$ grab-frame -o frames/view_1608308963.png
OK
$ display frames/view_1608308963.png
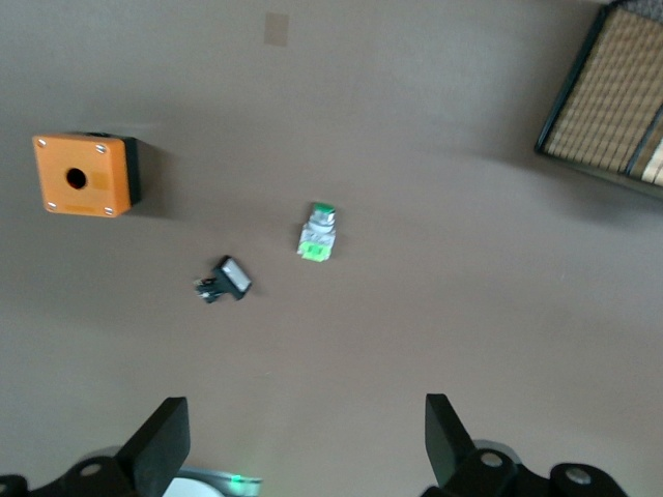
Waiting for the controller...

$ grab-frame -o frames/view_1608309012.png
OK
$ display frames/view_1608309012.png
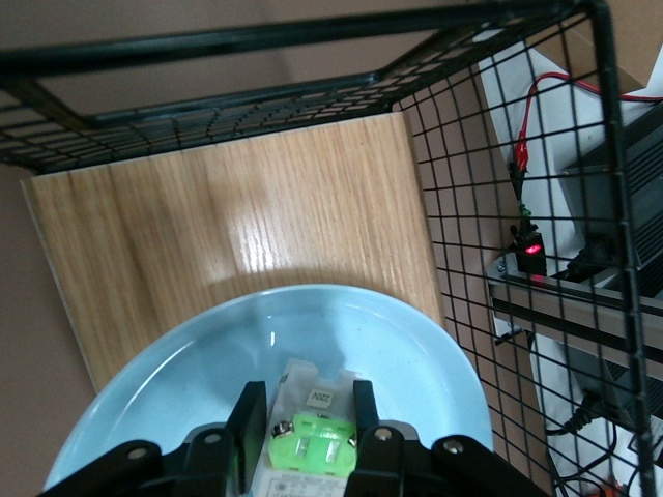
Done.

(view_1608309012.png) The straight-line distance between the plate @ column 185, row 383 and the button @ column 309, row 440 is 5 centimeters.
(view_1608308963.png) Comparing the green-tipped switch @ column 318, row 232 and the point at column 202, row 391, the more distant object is the point at column 202, row 391.
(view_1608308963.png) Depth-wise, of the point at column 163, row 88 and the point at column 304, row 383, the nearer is the point at column 163, row 88.
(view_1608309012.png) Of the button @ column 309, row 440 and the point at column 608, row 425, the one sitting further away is the point at column 608, row 425.
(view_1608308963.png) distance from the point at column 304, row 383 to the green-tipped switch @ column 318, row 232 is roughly 24 centimeters
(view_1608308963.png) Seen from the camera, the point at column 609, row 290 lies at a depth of 53 centimeters.
